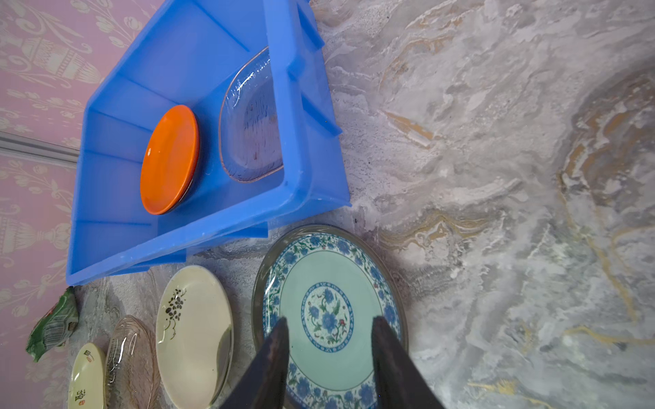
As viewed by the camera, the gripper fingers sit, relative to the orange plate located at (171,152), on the right.
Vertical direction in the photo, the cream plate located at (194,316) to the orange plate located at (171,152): up.
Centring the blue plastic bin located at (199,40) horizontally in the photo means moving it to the right.
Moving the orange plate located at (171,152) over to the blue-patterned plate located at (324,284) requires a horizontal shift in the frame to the right.
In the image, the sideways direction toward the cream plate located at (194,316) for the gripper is left.
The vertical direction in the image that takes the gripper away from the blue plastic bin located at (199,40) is down.
